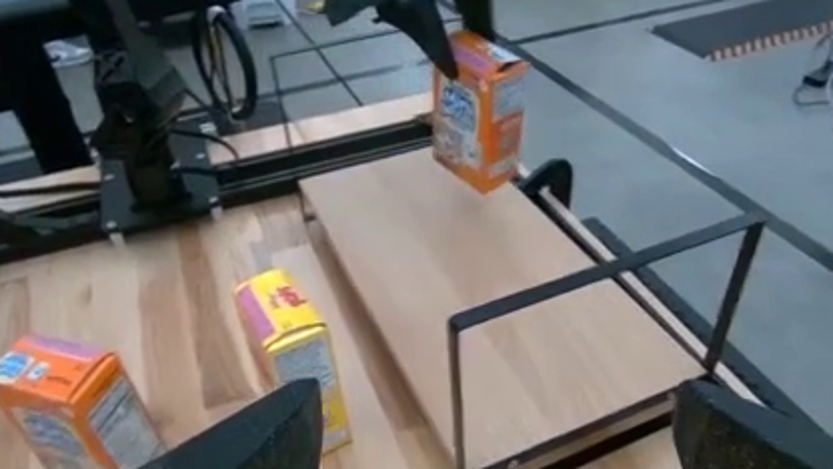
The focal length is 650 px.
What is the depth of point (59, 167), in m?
1.012
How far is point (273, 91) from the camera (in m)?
2.971
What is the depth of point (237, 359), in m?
0.561
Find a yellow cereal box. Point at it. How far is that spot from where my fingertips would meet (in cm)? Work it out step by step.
Where the fingertips would meet: pixel (505, 413), depth ≈ 10.9 cm
Yellow cereal box: pixel (285, 327), depth ≈ 40.7 cm
Ahead = object depth - fingertip depth = 40.7 - 10.9 = 29.8 cm
Right of the fingertips ≈ -10.9 cm
Down from the fingertips ≈ -0.3 cm
Straight-line distance = √(ahead² + right² + down²) = √(29.8² + (-10.9)² + (-0.3)²) = 31.7 cm
